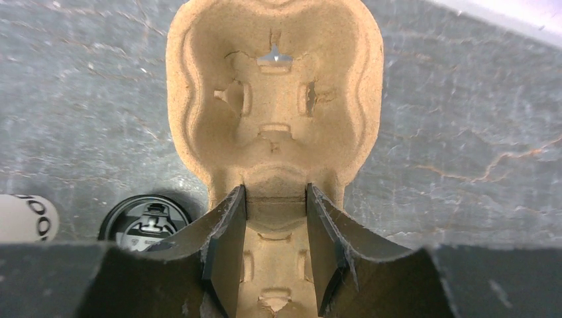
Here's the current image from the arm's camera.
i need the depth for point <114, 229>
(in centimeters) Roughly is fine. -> I'd estimate 29 cm.
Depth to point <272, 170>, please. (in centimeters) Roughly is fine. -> Roughly 14 cm from the viewpoint.
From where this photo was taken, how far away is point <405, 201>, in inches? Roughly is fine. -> Roughly 13 in from the viewpoint.
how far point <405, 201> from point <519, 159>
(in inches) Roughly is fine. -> Somewhere around 6 in.
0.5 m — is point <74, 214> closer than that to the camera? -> Yes
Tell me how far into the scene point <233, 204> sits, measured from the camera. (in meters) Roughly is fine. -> 0.11 m or so.
